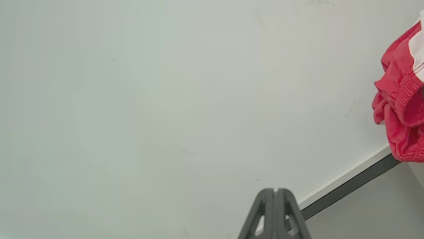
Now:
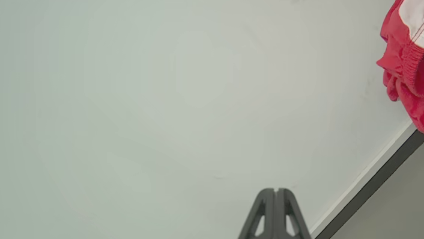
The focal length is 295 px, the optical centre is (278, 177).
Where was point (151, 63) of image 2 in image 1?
[150, 13]
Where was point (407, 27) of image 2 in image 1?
[412, 59]
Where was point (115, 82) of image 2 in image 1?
[105, 19]
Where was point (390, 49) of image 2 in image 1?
[390, 74]
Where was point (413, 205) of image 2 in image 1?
[362, 226]
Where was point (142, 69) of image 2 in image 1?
[139, 16]
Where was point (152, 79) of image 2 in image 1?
[147, 30]
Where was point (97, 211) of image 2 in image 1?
[44, 147]
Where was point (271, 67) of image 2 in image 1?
[269, 57]
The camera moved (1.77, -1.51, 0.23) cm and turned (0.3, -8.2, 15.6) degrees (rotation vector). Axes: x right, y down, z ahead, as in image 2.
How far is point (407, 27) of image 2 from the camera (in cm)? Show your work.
In image 1: (412, 59)
Lens distortion: small
With the camera's turn undone = (412, 59) rotated by (-0.3, 8.2, -15.6) degrees = (425, 13)
Disparity in x = 425 - 407 = 18 px
Pixels from centre = 425 - 278 = 147 px
Depth = (focal length * move right - pixels from centre * move ahead) / disparity = (295 * 1.77 - 147 * 0.23) / 18 = (522.15 - 33.81) / 18 = 488.34 / 18 = 27.1 cm
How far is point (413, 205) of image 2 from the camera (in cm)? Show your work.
In image 1: (362, 226)
Lens distortion: small
With the camera's turn undone = (362, 226) rotated by (-0.3, 8.2, -15.6) degrees = (421, 199)
Disparity in x = 421 - 413 = 8 px, too small to triangulate
Depth by eye ~ 68.7 cm
